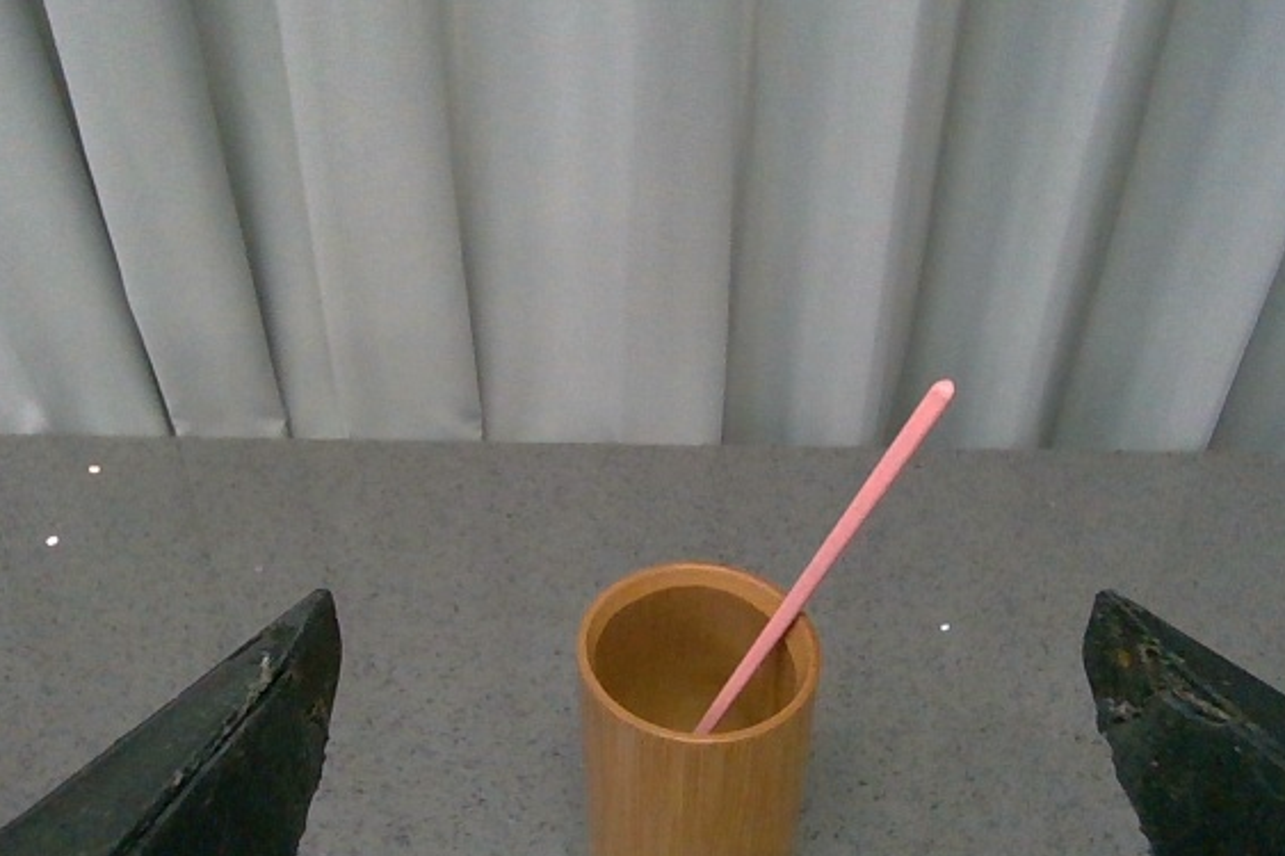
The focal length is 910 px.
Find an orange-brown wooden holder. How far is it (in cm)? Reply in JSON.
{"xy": [692, 811], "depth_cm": 29.3}
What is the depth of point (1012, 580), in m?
0.526
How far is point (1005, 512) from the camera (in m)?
0.583
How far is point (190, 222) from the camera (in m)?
0.564
